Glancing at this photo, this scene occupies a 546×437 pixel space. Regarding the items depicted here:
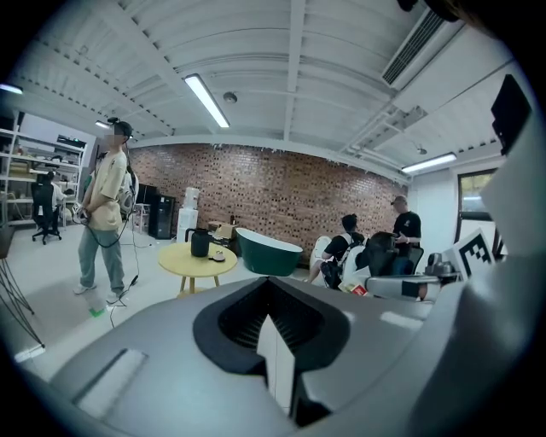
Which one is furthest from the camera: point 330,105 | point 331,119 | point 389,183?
point 389,183

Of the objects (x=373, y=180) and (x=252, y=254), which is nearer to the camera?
(x=252, y=254)

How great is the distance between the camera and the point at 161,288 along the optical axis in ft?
3.794

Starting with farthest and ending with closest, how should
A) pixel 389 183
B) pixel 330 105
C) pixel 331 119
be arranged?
pixel 389 183 > pixel 331 119 > pixel 330 105

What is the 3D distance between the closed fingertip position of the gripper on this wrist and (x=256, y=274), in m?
2.285

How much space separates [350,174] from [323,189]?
0.746 m

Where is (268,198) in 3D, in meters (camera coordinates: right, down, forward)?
(-0.069, -0.410, 2.648)

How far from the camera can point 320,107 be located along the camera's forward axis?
162.7 cm

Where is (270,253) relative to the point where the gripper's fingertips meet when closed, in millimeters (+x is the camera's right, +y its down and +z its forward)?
(-20, 530, 1942)

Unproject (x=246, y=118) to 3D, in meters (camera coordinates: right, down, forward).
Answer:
(-0.506, -2.058, 2.238)

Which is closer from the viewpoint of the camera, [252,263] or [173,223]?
[252,263]

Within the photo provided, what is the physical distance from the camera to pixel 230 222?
8.541ft

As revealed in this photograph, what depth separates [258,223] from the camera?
2687 millimetres

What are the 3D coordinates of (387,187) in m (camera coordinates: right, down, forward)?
(2.872, -0.765, 2.511)

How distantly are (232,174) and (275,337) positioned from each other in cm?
283.9

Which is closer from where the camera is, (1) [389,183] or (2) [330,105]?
(2) [330,105]

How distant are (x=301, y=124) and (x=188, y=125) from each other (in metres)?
2.811

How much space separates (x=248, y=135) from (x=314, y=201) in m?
2.097

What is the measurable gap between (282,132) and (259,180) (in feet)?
4.070

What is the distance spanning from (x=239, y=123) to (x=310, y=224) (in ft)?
8.907

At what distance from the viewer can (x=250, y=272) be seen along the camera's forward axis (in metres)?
2.205

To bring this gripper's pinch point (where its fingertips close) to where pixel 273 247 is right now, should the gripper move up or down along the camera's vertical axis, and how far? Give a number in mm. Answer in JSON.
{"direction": "down", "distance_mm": 427}

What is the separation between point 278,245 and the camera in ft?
8.001

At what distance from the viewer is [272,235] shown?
8.806 feet

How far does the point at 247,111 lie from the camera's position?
6.645 ft

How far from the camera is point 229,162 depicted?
2.654 metres

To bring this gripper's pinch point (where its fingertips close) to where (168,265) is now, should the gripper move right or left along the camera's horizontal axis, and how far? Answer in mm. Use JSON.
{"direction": "left", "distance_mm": 627}
